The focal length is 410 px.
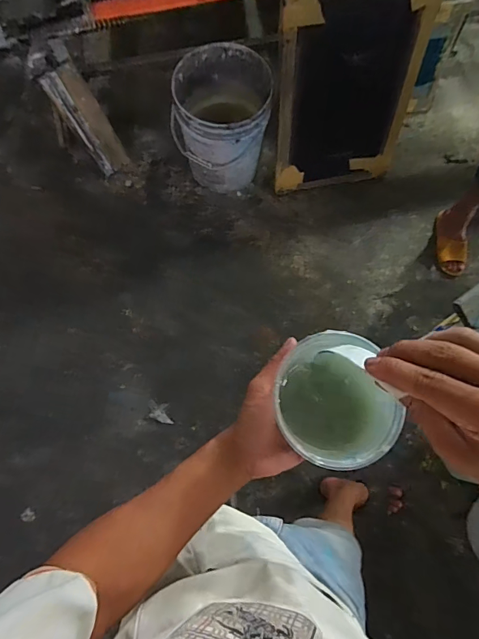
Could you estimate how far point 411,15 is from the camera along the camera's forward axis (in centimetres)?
109.3

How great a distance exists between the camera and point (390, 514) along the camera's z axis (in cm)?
124.4

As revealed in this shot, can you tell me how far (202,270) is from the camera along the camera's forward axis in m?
1.49

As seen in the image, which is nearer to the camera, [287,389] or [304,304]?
[287,389]

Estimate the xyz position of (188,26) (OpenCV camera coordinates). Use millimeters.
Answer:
(-219, -1253, 1761)

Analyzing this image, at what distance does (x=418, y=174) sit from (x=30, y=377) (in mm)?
1586

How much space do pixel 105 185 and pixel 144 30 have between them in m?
0.73

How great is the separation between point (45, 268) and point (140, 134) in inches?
24.63

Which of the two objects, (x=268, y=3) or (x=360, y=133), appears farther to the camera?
(x=268, y=3)

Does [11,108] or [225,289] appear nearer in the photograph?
[225,289]

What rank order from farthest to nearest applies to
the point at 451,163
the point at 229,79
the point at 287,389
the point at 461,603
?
the point at 451,163
the point at 229,79
the point at 461,603
the point at 287,389

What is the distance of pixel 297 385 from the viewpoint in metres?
0.41

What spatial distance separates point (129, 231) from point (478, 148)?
4.439ft

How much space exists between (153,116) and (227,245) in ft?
1.92

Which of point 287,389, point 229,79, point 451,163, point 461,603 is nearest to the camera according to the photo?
point 287,389

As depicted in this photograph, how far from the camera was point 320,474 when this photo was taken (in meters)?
1.30

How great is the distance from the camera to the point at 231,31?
1.79 metres

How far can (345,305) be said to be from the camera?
1.44 m

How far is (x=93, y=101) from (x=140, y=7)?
1.307 ft

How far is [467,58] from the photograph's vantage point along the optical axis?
165.6 cm

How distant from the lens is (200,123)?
1205 mm

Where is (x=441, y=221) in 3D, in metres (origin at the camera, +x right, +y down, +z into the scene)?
(0.711, -0.344, 1.451)

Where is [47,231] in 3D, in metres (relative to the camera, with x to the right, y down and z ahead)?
(-0.709, -0.324, 1.524)
